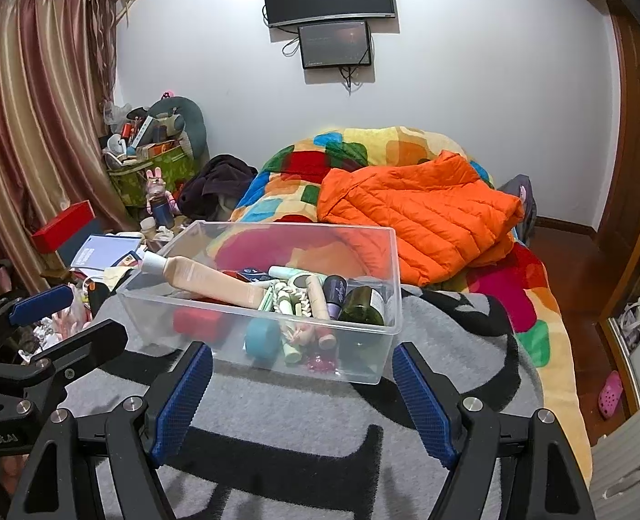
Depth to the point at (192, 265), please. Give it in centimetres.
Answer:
26.8 centimetres
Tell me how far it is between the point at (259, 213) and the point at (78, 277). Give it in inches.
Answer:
27.6 inches
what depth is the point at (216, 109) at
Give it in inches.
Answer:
64.9 inches
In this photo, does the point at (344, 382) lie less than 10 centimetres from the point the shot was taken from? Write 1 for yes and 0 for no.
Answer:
0
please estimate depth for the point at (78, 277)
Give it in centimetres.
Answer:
71.3 centimetres
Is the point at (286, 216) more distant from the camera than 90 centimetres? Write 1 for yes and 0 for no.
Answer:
0
